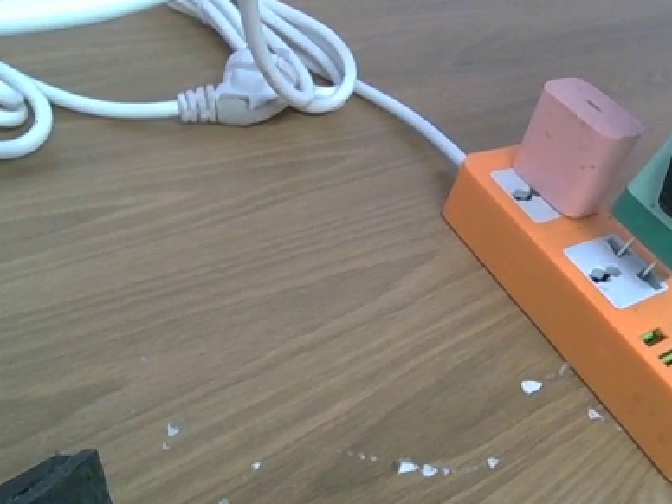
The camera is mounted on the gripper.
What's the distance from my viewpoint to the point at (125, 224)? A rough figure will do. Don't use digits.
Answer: twenty-eight centimetres
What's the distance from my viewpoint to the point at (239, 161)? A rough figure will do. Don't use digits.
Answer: thirty-one centimetres
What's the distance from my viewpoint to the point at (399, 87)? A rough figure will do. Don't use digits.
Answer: thirty-nine centimetres
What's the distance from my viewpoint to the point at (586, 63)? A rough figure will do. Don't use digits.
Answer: forty-six centimetres
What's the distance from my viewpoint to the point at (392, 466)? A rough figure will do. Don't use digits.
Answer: twenty-two centimetres
